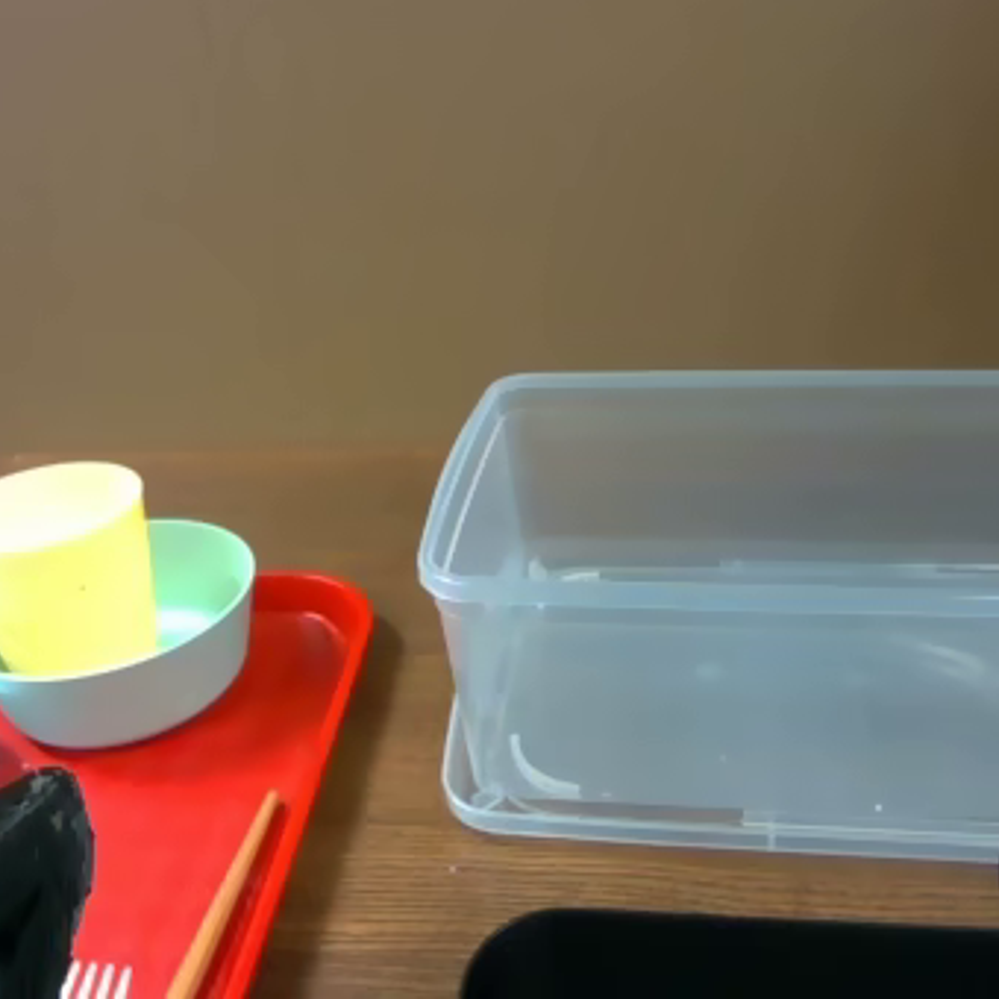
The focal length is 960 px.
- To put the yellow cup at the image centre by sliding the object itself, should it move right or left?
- right
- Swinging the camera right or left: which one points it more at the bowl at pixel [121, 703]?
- left
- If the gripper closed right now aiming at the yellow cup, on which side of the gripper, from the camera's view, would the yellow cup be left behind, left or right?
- left
